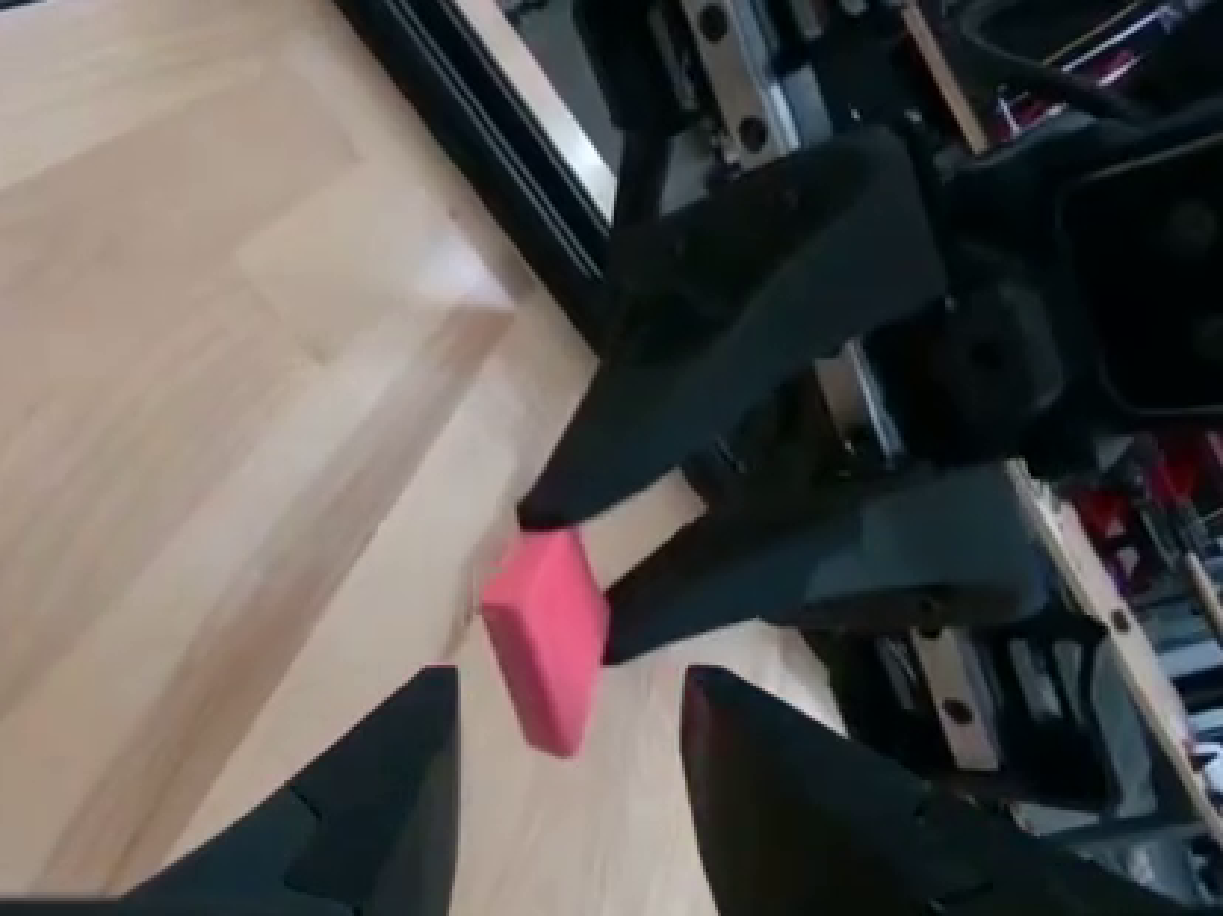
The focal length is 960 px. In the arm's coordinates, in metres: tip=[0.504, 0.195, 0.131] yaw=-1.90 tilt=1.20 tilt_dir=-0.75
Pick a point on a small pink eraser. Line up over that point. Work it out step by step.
Small pink eraser: at (542, 604)
Where the gripper would land: (544, 710)
Offset right in the picture ~ -0.001 m
Offset up in the picture ~ 0.013 m
Picture right, in the arm's axes = (cos(yaw), sin(yaw)) = (cos(-1.90), sin(-1.90)) = (-0.323, -0.946)
Picture up, in the arm's axes = (-sin(yaw), cos(yaw)) = (0.946, -0.323)
Move = offset right * picture right + offset up * picture up = -0.001 * (-0.323, -0.946) + 0.013 * (0.946, -0.323) = (0.013, -0.003) m
Goal = tip + move = (0.504, 0.195) + (0.013, -0.003) = (0.517, 0.192) m
Length of the move = sqrt(0.013**2 + (-0.003)**2) = 0.013 m
Lined up to begin with (within 0.02 m)? 0.013 < 0.02, so yes
